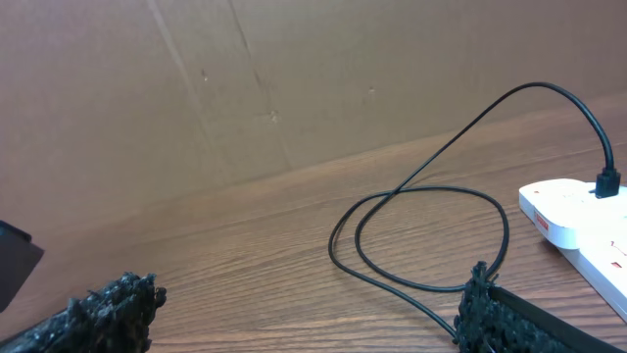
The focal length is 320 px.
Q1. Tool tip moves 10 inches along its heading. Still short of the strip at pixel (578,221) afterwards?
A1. no

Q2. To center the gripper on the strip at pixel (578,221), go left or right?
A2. right

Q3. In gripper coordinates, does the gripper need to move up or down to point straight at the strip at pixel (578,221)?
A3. down

